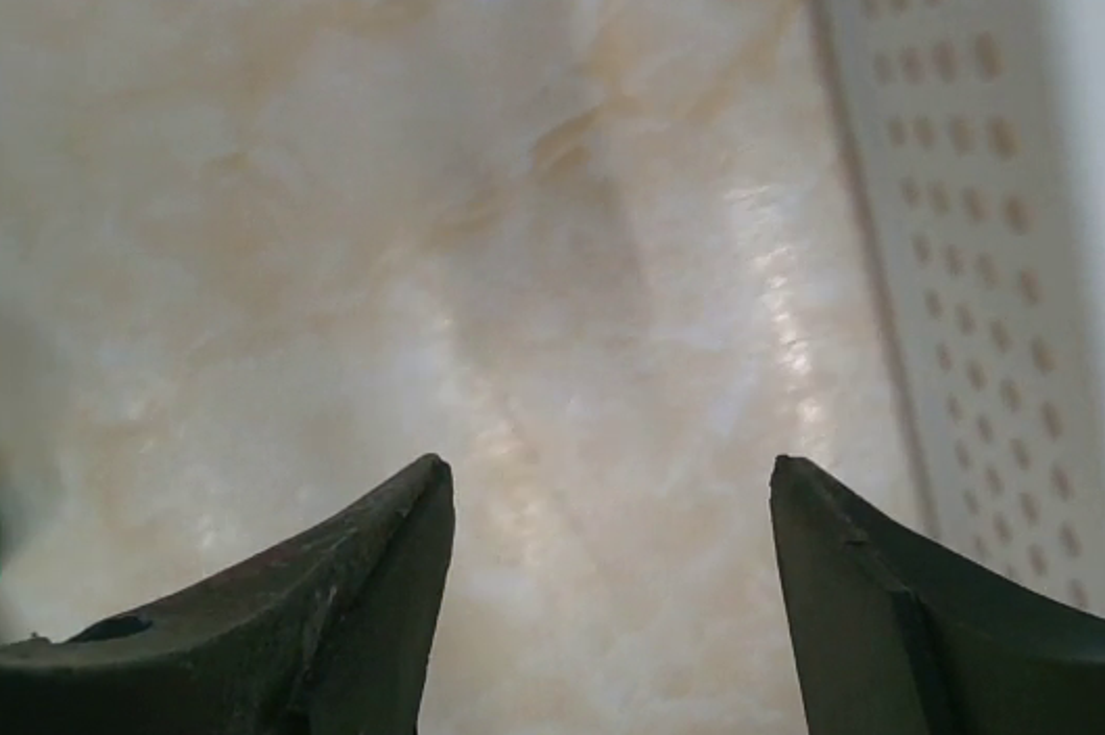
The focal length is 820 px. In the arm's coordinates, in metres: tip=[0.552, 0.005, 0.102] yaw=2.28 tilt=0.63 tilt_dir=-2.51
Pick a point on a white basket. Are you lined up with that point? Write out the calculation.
White basket: pixel (1066, 28)
Spot straight below the gripper: (603, 368)
Gap right in the image ~ 0.116 m
Gap up in the image ~ 0.089 m
Image right, in the arm's axes = (cos(yaw), sin(yaw)) = (cos(2.28), sin(2.28)) = (-0.651, 0.759)
Image up, in the arm's axes = (-sin(yaw), cos(yaw)) = (-0.759, -0.651)
Move = gap right * image right + gap up * image up = 0.116 * (-0.651, 0.759) + 0.089 * (-0.759, -0.651) = (-0.143, 0.030) m
New position = tip + move = (0.552, 0.005) + (-0.143, 0.030) = (0.409, 0.035) m
Length of the move = sqrt((-0.143)**2 + 0.030**2) = 0.146 m
Lined up (within 0.02 m)? 0.146 >= 0.02, so no
